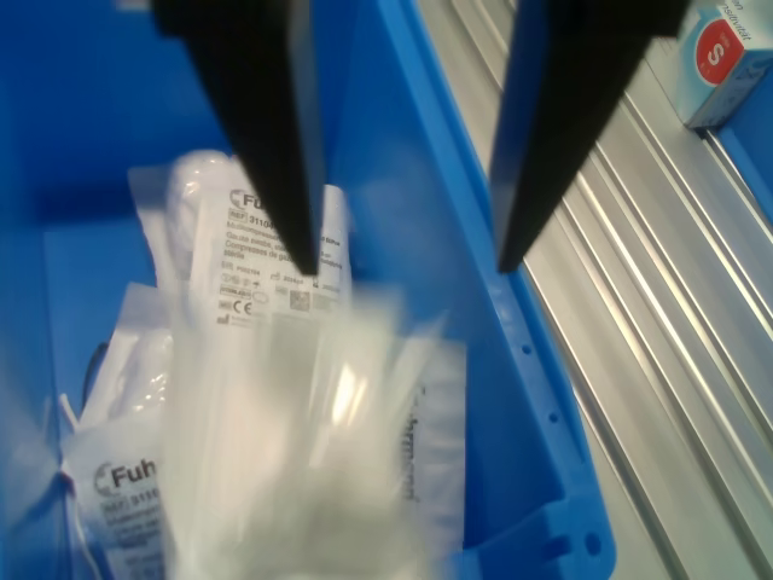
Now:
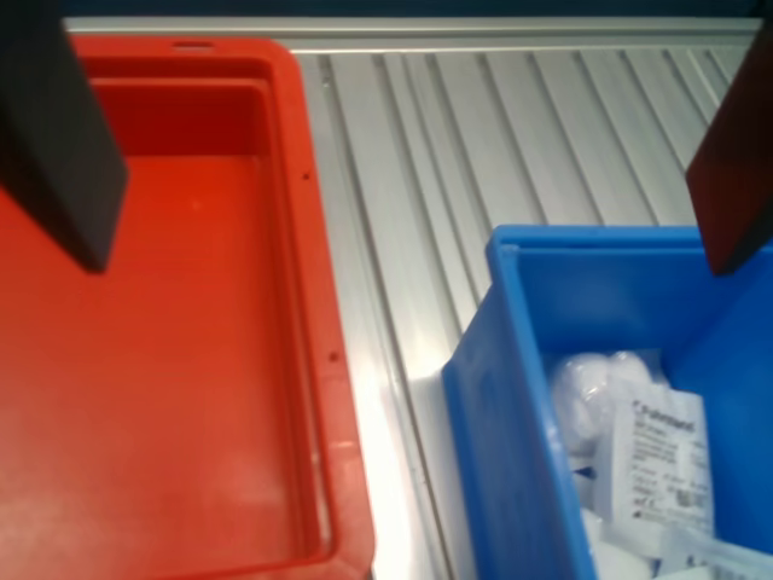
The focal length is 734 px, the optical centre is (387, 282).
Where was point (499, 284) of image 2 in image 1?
out of view
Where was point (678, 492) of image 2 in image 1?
[292, 294]
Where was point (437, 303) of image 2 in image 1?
hidden
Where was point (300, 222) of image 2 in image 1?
out of view
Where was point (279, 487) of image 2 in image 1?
out of view
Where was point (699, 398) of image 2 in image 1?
[339, 189]
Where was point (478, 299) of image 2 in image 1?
hidden
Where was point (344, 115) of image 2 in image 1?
out of view
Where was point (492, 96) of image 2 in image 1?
out of view
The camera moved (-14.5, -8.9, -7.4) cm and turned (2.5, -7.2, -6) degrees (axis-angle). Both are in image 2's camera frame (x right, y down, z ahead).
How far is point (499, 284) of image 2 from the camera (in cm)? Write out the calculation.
Same point in image 1: out of view, so can't triangulate
Estimated depth ≈ 31.6 cm
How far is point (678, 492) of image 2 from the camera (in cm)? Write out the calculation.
Same point in image 1: (292, 294)
Lens distortion: small
Without the rotation = (292, 294) rotated by (-2.5, 7.2, 6) degrees = (382, 321)
Disparity in x = 382 − 678 = -296 px
Pixels from centre = 382 − 387 = -5 px
Depth = (focal length × move right − pixels from centre × move ahead) / disparity = (734 × (-14.5) − (-5) × (-7.4)) / (-296) = (-10643 − 37) / (-296) = -10680 / (-296) = 36.1 cm
